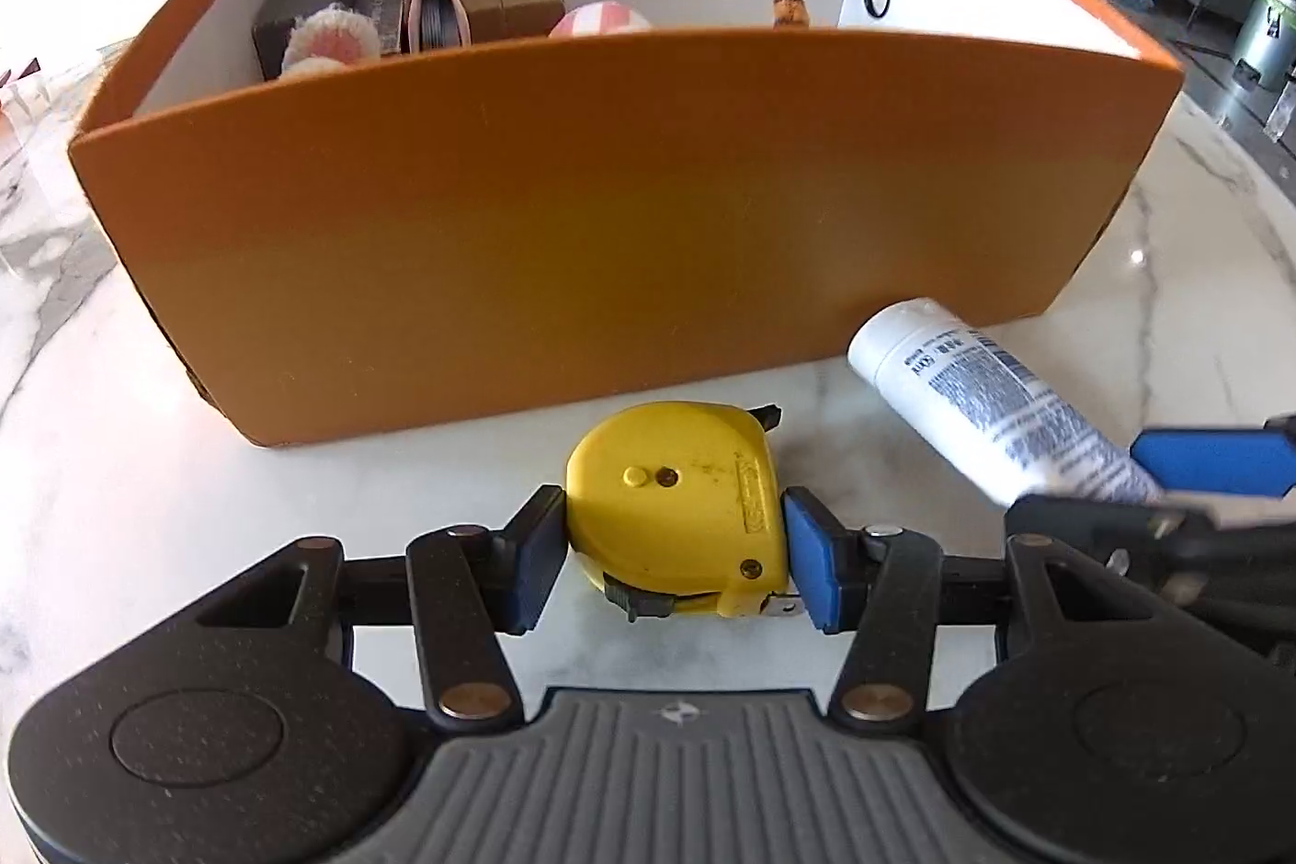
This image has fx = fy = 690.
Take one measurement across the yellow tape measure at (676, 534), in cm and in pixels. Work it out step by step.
Actual size ≈ 4.9 cm
Edge pixels: (663, 402), (684, 612)
Size in the image = √((684 - 663)² + (612 - 402)²) = 211 px
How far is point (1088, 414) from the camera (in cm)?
22.0
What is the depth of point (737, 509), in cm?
14.4
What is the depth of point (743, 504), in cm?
14.5
